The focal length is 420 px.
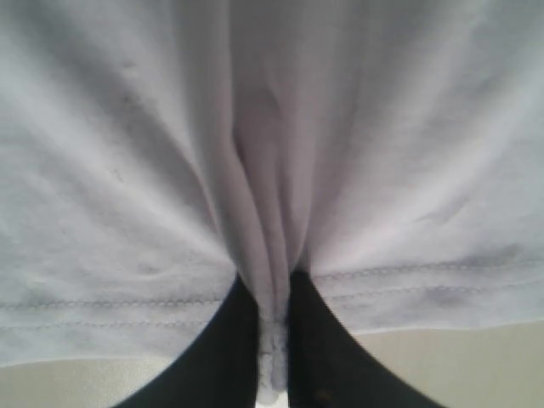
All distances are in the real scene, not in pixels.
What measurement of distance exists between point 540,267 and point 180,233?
0.10 m

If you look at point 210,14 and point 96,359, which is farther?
point 96,359

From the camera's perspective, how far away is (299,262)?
0.370 ft

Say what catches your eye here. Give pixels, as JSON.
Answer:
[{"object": "hem", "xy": [271, 359]}]

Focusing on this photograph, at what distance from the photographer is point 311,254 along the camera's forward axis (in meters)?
0.11

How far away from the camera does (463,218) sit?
111mm

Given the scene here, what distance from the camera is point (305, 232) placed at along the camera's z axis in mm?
107

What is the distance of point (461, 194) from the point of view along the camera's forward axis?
10.7cm

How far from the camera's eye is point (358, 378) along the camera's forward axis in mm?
69

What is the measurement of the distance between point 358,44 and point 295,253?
0.05 meters

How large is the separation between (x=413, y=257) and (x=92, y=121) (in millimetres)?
89

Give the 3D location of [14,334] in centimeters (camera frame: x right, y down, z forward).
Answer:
(-7.4, 4.2, 12.3)

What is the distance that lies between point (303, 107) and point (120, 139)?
4.3 centimetres

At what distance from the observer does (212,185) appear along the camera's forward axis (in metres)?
0.10

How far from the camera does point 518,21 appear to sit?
0.09 m

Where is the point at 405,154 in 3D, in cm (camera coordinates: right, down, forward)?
(3.2, -0.8, 9.9)

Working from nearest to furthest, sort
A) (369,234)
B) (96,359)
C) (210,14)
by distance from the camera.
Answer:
(210,14) → (369,234) → (96,359)

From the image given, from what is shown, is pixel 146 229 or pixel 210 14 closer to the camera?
pixel 210 14
